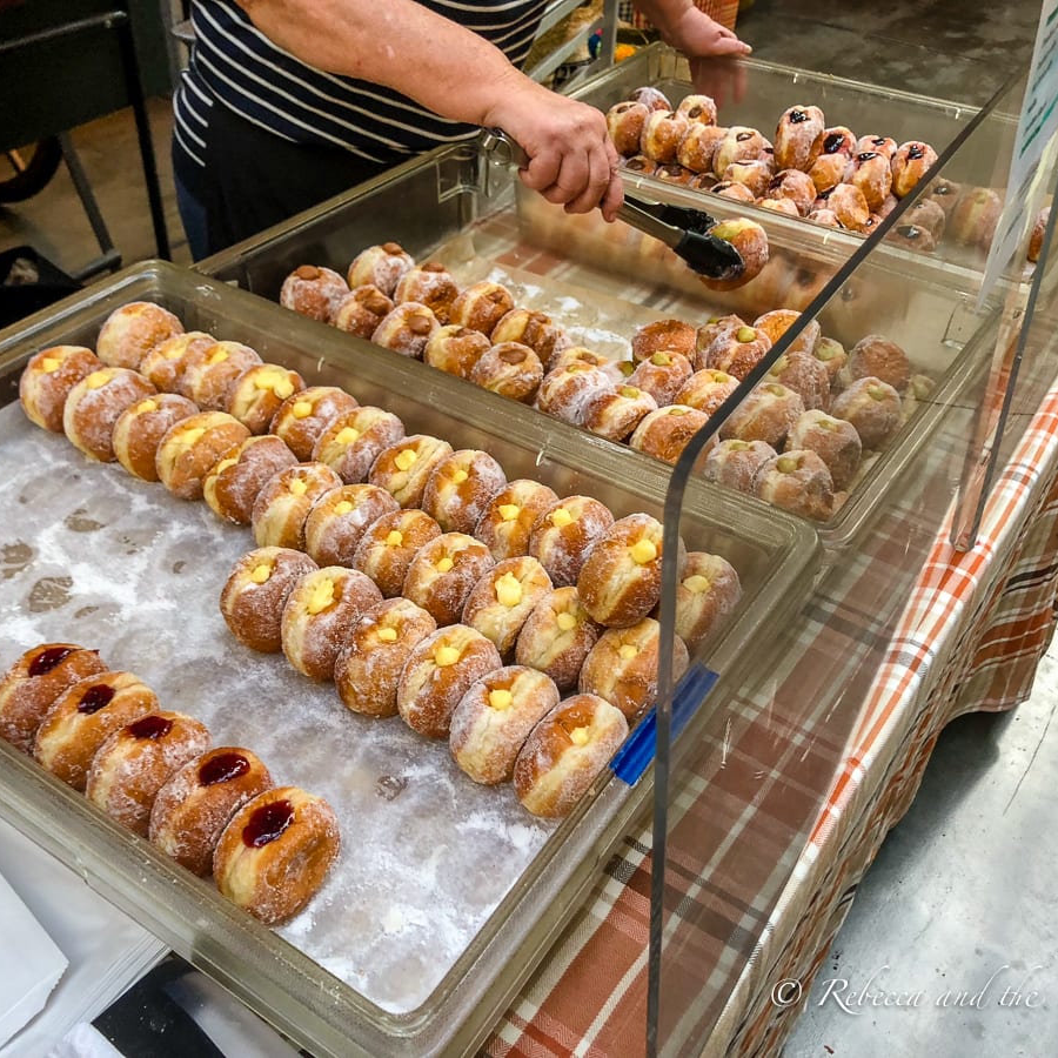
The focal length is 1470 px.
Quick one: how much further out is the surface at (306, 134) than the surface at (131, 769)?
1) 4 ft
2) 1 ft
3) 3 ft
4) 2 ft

4) 2 ft

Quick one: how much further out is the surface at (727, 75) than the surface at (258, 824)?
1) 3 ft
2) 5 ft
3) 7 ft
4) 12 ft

1) 3 ft

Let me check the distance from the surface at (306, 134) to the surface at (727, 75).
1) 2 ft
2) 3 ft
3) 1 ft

1) 2 ft

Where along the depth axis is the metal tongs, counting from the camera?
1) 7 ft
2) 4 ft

2) 4 ft

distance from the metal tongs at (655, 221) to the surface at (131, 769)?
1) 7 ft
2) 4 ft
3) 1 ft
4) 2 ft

4) 2 ft

